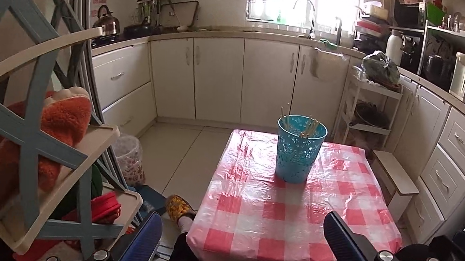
Which side border of the image, left or right, has less space between it and the patterned bin near <131, 160>?
Answer: Left.
Suppose the planner mirrors the frame horizontally. Which side, right or left, holds the patterned bin near <131, 160>?
Answer: Right.
